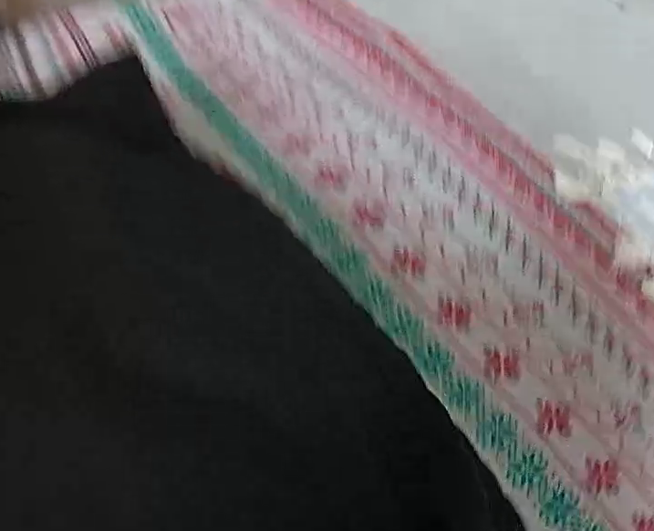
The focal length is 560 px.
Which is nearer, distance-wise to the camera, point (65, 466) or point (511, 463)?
point (65, 466)

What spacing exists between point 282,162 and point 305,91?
57mm

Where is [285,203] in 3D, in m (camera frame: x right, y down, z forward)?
(-0.016, -0.024, 0.212)

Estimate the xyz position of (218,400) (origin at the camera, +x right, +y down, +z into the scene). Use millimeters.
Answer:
(-29, 34, 143)

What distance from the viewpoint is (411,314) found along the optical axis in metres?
0.19

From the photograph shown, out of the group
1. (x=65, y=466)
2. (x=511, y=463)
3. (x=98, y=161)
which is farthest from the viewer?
(x=98, y=161)

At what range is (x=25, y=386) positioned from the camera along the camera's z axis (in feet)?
0.44

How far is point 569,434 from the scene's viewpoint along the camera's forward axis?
0.17 metres

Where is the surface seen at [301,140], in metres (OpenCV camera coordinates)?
(-0.013, -0.054, 0.239)

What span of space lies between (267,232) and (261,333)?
0.137 feet

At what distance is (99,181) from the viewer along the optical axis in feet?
0.63

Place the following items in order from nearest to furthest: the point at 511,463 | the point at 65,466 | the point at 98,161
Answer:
the point at 65,466 → the point at 511,463 → the point at 98,161

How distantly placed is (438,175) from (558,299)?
7.6 centimetres

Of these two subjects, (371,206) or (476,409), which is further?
(371,206)

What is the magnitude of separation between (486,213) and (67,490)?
0.617 ft

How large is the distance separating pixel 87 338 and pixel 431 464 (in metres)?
0.10

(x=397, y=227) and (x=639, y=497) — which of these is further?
(x=397, y=227)

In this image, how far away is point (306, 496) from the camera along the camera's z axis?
0.13 m

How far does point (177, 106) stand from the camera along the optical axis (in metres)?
0.24

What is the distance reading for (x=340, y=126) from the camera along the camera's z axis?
25.2 cm

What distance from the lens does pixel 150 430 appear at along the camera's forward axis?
0.442ft

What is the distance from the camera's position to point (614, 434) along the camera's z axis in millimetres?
168

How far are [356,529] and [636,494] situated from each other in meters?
0.10
